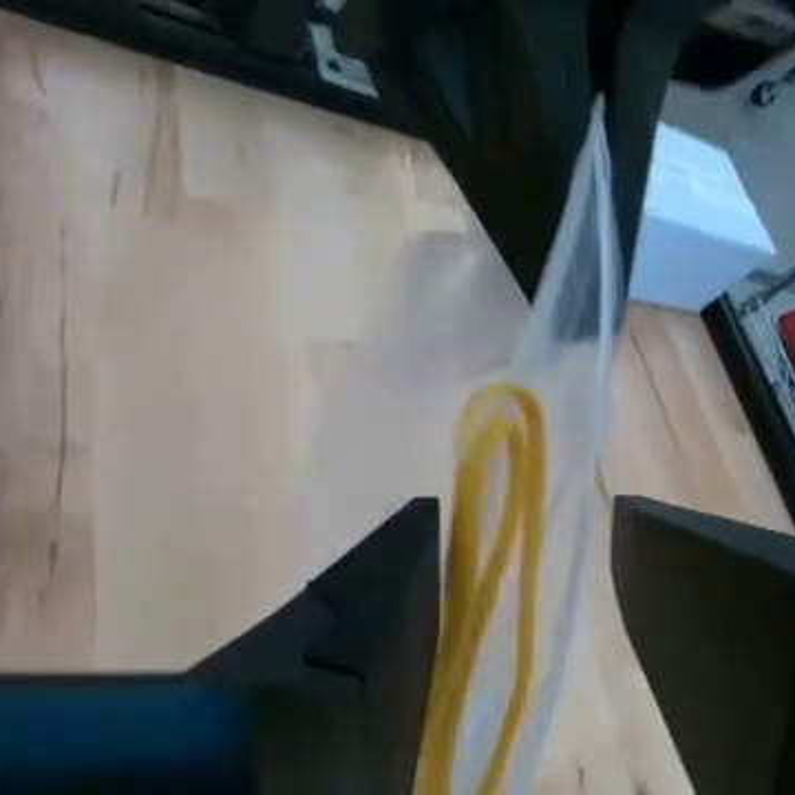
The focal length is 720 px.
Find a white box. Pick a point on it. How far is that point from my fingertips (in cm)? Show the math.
Where the fingertips would meet: pixel (526, 523), depth ≈ 10.9 cm
White box: pixel (705, 241), depth ≈ 48.3 cm
Forward = object depth - fingertip depth = 48.3 - 10.9 = 37.4 cm
Right of the fingertips ≈ 15.8 cm
Down from the fingertips ≈ -12.7 cm
Distance = √(forward² + right² + down²) = √(37.4² + 15.8² + (-12.7)²) = 42.5 cm
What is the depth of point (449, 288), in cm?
42.5
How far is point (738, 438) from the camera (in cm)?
52.0
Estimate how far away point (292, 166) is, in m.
0.401
